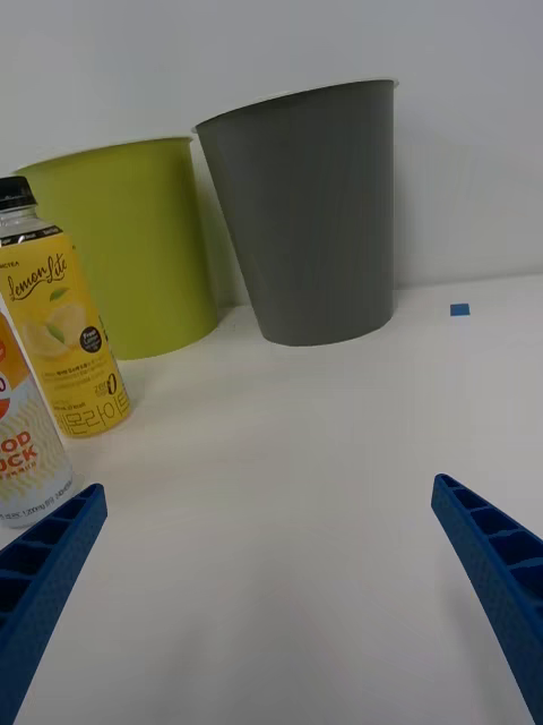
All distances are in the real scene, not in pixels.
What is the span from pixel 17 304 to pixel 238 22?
0.412 meters

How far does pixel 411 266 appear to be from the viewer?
57.9 cm

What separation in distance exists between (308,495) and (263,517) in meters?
0.029

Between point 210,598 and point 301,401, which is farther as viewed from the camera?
point 301,401

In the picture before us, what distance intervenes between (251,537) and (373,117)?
355mm

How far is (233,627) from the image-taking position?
19.1 centimetres

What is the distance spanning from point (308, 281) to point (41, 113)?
0.455 metres

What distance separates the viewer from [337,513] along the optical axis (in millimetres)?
241

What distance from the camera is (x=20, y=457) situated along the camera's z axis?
10.33 inches

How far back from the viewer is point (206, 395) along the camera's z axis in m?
0.406

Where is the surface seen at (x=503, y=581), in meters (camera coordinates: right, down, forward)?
(0.051, 0.048, 0.096)

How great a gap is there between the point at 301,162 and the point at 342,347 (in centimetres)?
17.7

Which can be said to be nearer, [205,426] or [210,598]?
[210,598]

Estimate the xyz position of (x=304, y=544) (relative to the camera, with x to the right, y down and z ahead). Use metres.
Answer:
(0.018, 0.092, 0.225)

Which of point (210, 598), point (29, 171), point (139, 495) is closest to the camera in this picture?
point (210, 598)

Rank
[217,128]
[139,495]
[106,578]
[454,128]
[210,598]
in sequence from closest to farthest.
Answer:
[210,598] < [106,578] < [139,495] < [217,128] < [454,128]

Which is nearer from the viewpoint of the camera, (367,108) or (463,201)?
(367,108)

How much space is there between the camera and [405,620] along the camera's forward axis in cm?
17.9

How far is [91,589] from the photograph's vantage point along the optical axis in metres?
0.224

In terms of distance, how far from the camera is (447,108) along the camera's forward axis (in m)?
0.491

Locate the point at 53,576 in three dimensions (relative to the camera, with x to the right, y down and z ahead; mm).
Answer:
(-55, 54, 111)

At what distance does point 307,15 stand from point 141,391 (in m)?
0.444

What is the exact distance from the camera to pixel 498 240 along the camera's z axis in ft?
1.772
